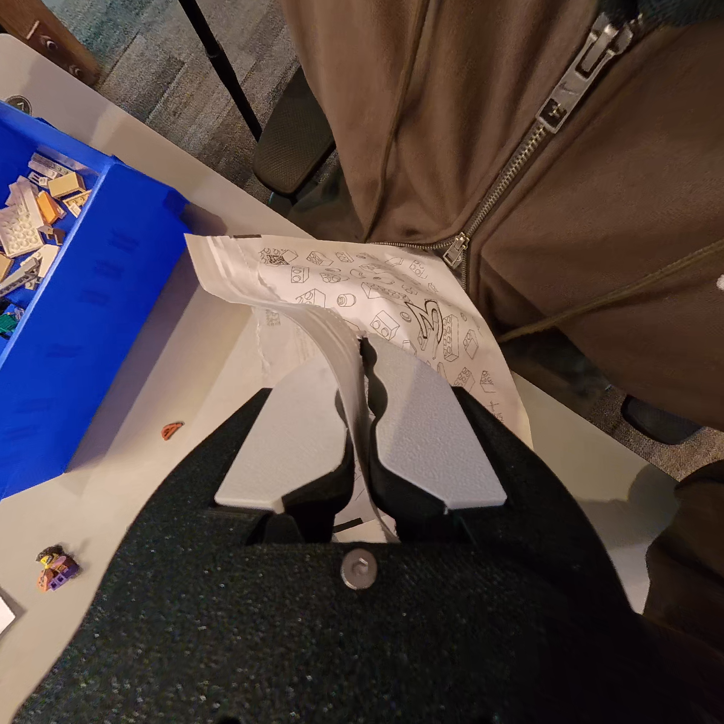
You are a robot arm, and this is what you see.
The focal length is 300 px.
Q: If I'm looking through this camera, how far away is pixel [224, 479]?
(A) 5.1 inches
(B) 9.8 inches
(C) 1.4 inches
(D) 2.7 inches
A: (D)
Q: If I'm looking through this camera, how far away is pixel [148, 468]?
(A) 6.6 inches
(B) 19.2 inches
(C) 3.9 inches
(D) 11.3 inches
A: (D)
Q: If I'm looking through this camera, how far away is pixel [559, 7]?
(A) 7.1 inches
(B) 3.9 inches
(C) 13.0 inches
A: (B)
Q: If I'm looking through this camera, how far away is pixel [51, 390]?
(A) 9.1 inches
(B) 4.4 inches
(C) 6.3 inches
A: (A)
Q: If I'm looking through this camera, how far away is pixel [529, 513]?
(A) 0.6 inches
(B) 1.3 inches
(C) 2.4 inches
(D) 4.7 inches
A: (C)
